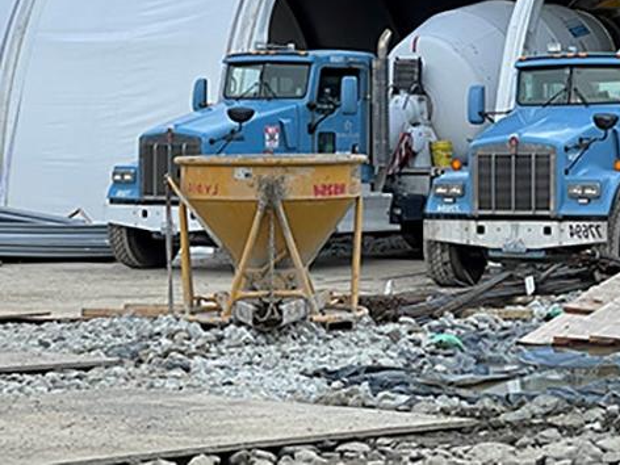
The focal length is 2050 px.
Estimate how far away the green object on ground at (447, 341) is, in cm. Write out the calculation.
Edges: (431, 340), (461, 340)
Physical size ≈ 24.0 cm
Size in the image = 461 - 431 = 30 px
Distance = focal length × physical size / size in the image = 2050 × 24.0 / 30 = 1640.0 cm
